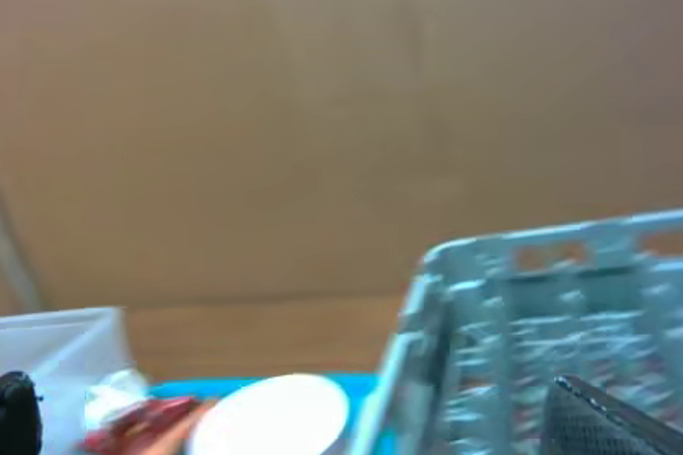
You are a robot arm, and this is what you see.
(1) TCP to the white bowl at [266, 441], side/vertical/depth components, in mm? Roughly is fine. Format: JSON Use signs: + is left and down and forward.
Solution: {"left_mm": 20, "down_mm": 278, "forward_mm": 239}
